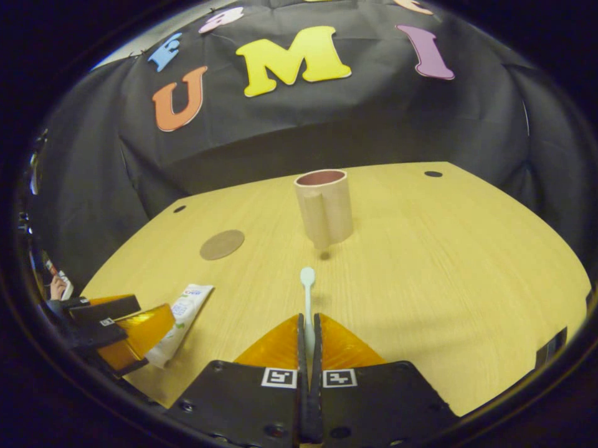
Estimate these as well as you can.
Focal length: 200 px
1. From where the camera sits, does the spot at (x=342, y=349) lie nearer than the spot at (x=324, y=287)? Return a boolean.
true
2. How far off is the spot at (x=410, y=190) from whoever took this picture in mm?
384
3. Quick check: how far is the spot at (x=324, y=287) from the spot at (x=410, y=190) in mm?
324
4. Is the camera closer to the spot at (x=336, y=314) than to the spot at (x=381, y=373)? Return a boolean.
false
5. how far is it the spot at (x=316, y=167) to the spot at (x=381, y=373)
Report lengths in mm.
652
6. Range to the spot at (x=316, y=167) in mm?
641
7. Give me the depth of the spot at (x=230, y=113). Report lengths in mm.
553
